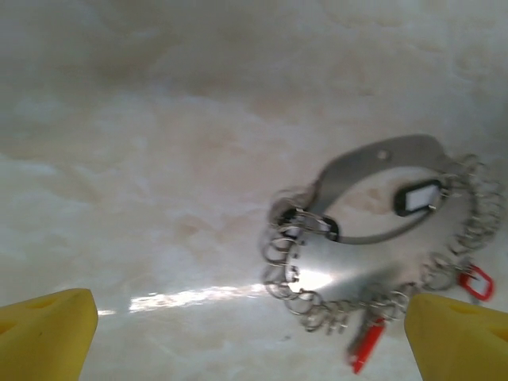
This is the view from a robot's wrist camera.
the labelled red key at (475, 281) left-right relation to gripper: Right
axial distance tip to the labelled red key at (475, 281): 14.3 centimetres
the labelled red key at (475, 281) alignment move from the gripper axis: Right by 19.8 centimetres, then down by 11.8 centimetres
